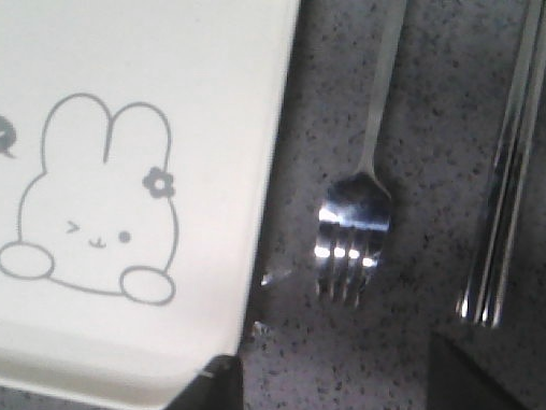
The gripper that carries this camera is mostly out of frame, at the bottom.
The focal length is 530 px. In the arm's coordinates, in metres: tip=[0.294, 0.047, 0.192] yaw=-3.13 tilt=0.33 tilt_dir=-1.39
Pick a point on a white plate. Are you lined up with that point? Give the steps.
White plate: pixel (139, 104)
Where the gripper would land: (351, 324)
Gap right in the image ≈ -0.075 m
Gap up in the image ≈ 0.083 m
Image right, in the arm's axes = (cos(yaw), sin(yaw)) = (cos(-3.13), sin(-3.13)) = (-1.000, -0.012)
Image up, in the arm's axes = (-sin(yaw), cos(yaw)) = (0.012, -1.000)
Move = gap right · image right + gap up · image up = -0.075 · (-1.000, -0.012) + 0.083 · (0.012, -1.000) = (0.076, -0.082) m
Goal = tip + move = (0.294, 0.047) + (0.076, -0.082) = (0.370, -0.035) m
Length of the move = √(0.076² + (-0.082)²) = 0.112 m
Lined up (within 0.02 m)? 0.112 ≥ 0.02, so no
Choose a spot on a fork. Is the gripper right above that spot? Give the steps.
Fork: pixel (356, 209)
Where the gripper would land: (351, 324)
Gap right in the image ≈ 0.003 m
Gap up in the image ≈ 0.043 m
Image right, in the arm's axes = (cos(yaw), sin(yaw)) = (cos(-3.13), sin(-3.13)) = (-1.000, -0.012)
Image up, in the arm's axes = (-sin(yaw), cos(yaw)) = (0.012, -1.000)
Move = gap right · image right + gap up · image up = 0.003 · (-1.000, -0.012) + 0.043 · (0.012, -1.000) = (-0.002, -0.043) m
Goal = tip + move = (0.294, 0.047) + (-0.002, -0.043) = (0.292, 0.004) m
Length of the move = √((-0.002)² + (-0.043)²) = 0.043 m
Lined up (within 0.02 m)? 0.043 ≥ 0.02, so no
